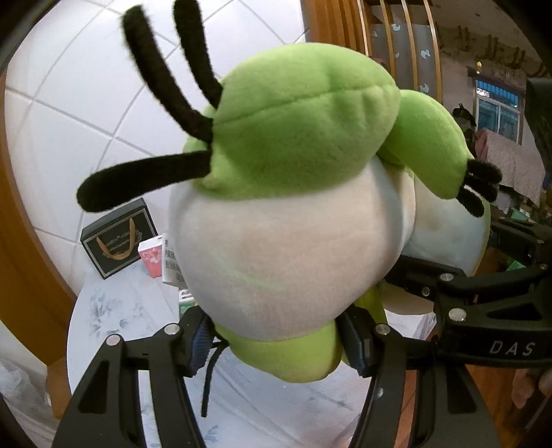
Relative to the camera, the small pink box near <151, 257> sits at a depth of 53.1 centimeters.
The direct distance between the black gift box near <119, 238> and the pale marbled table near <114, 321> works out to 27.6 centimeters.
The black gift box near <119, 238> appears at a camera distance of 57.0 centimeters.
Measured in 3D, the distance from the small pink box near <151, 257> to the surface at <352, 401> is 59.9 centimeters.
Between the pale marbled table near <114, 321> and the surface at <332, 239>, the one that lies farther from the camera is the pale marbled table near <114, 321>.
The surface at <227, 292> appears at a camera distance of 6.7 centimeters.
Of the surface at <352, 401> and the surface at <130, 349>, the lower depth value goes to the surface at <130, 349>.
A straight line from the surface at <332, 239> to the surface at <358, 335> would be 4.2 centimeters long.
